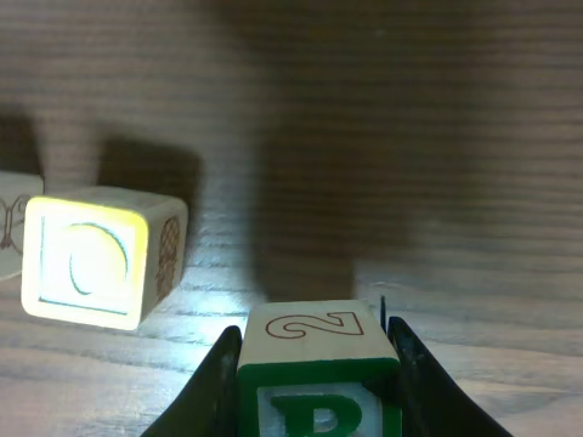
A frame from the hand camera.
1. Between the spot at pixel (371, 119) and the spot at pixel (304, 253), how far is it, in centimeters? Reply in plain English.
The Euclidean distance from the spot at pixel (304, 253) to the spot at pixel (371, 119) measures 4.5 cm.
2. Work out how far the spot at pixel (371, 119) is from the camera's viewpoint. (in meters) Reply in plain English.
The estimated depth of the spot at pixel (371, 119) from the camera is 0.116 m.
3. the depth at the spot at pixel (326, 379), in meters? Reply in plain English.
The depth of the spot at pixel (326, 379) is 0.074 m.
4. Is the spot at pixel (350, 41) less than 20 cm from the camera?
Yes
